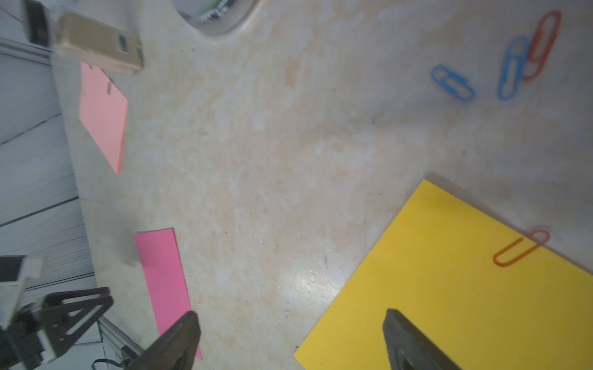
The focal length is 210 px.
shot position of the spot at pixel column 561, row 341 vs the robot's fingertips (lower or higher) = lower
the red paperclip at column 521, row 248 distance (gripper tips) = 132 millimeters
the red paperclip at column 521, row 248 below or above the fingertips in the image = above
